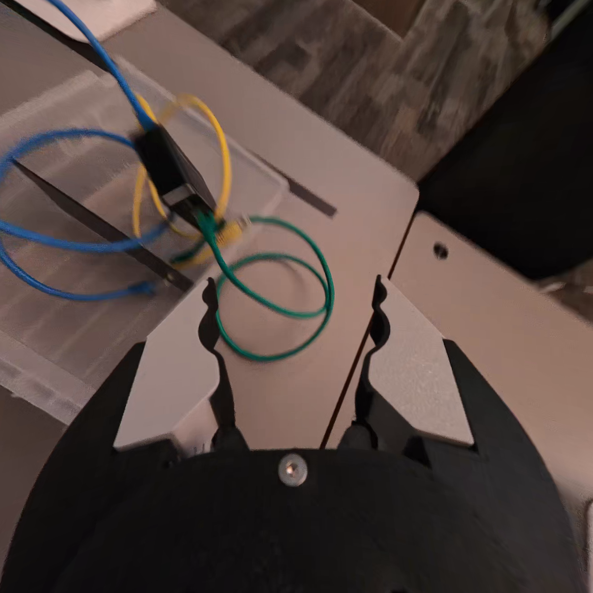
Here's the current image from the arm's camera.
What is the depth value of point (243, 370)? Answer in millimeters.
approx. 302 mm

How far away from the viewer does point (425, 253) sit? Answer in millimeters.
approx. 477 mm

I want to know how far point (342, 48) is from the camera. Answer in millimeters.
approx. 1703 mm

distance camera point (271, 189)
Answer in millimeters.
approx. 277 mm

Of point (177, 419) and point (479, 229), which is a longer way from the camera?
point (479, 229)

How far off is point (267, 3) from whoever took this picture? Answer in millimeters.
approx. 1613 mm

